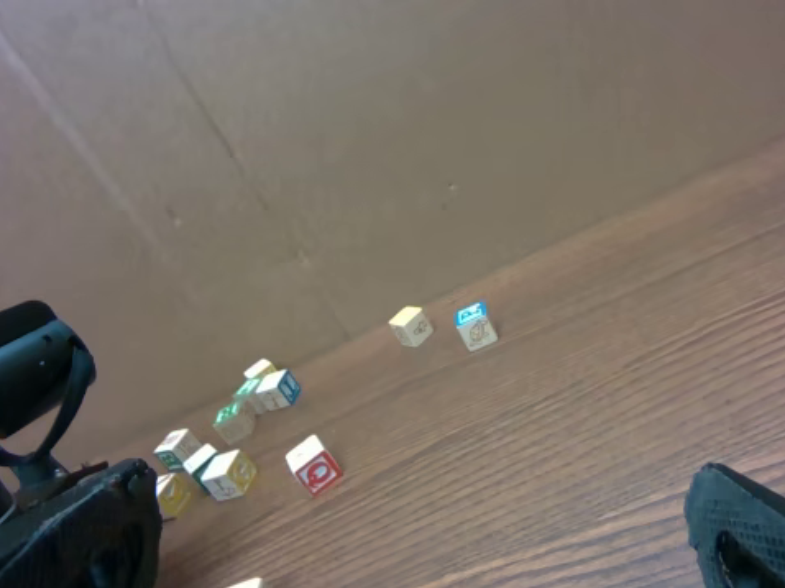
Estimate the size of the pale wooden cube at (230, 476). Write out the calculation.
Actual size ~ 4.0 cm
Opposite edges: (213, 460), (245, 491)
Size in pixels = sqrt((245 - 213)**2 + (491 - 460)**2) = 45 px
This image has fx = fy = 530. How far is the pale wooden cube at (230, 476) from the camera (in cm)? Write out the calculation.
Depth = focal length * actual size / size in pixels = 530 * 4.0 / 45 = 47.1 cm
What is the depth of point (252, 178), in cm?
58.3
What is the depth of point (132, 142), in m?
0.563
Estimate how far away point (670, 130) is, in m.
0.580
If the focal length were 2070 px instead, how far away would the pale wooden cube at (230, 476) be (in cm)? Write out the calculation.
Depth = focal length * actual size / size in pixels = 2070 * 4.0 / 45 = 184.0 cm
